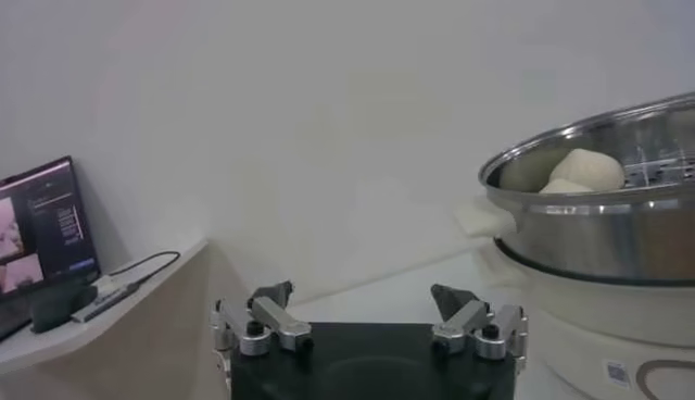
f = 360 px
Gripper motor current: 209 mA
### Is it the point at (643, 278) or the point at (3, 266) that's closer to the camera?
The point at (643, 278).

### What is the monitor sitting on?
The monitor is on a white shelf or desk by the wall.

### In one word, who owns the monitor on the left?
Unknown

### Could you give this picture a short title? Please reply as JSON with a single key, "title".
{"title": "Robot gripper near a steamer with white buns"}

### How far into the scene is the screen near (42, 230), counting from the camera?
70.2 cm.

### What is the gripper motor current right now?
The gripper motor current is 209 mA.

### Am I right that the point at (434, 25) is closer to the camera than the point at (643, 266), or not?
No.

